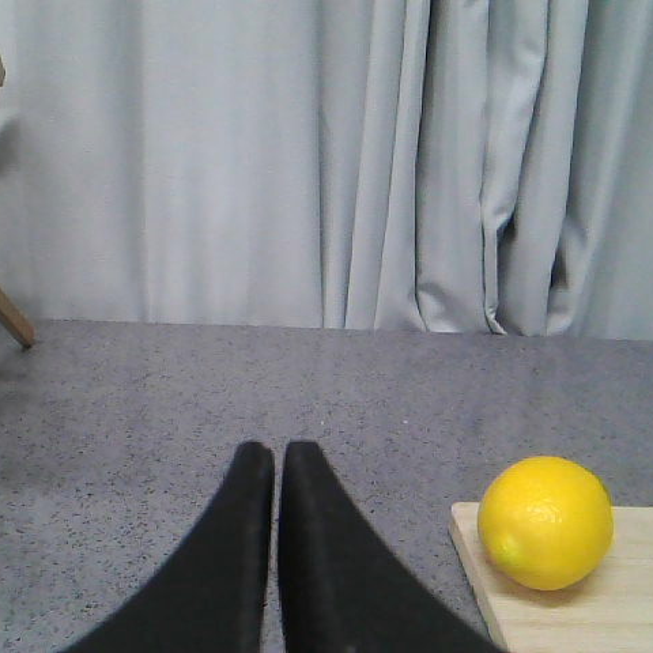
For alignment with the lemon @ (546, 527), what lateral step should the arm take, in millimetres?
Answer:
right by 142
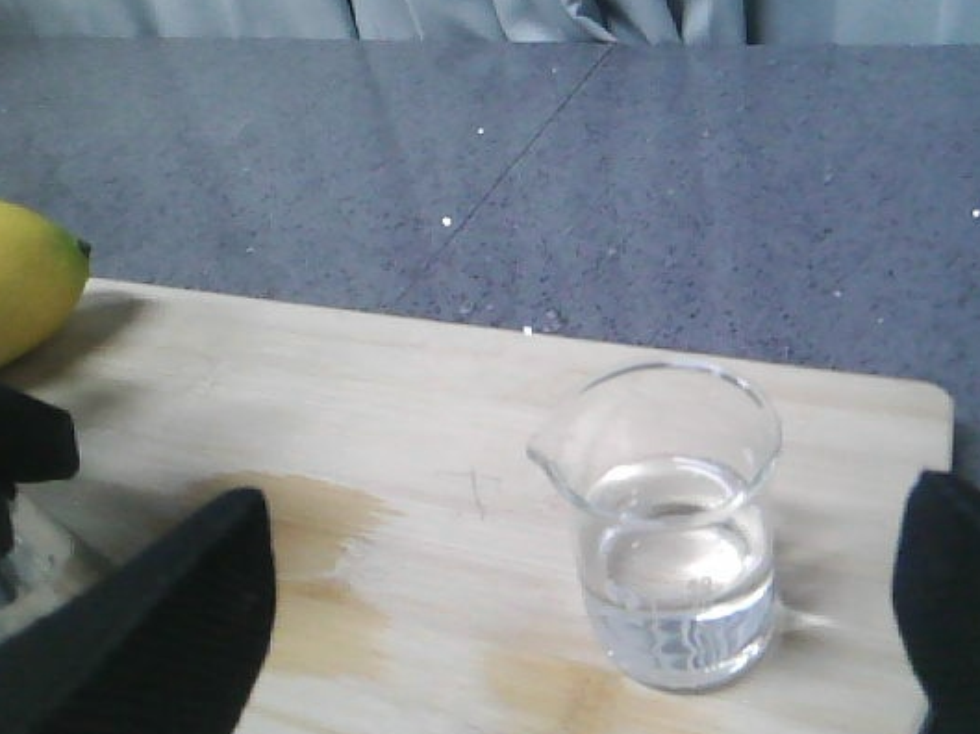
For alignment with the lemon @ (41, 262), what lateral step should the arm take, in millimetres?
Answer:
left by 193
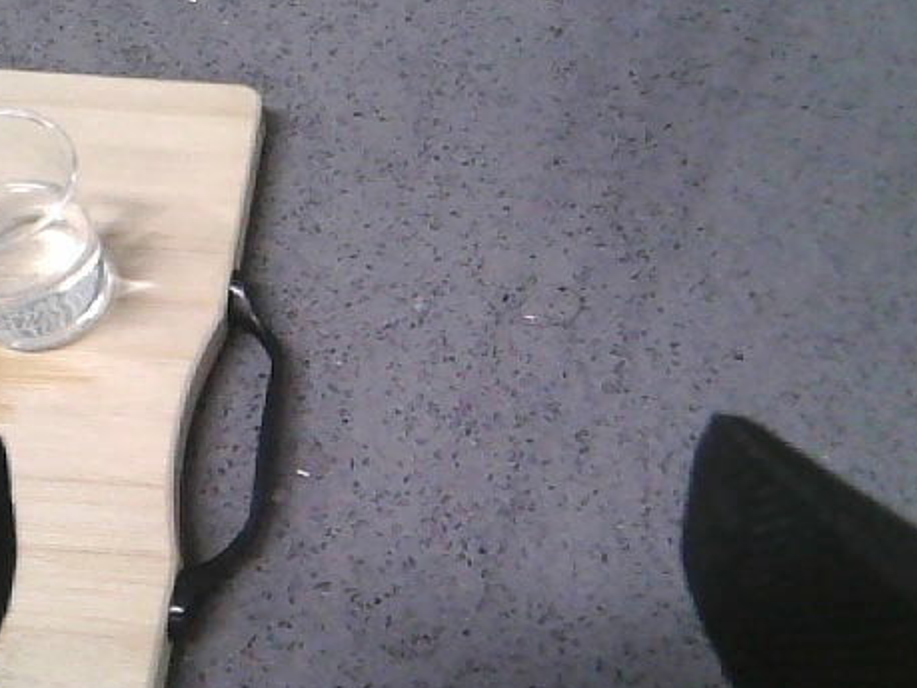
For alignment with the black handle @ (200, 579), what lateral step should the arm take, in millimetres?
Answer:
left by 43
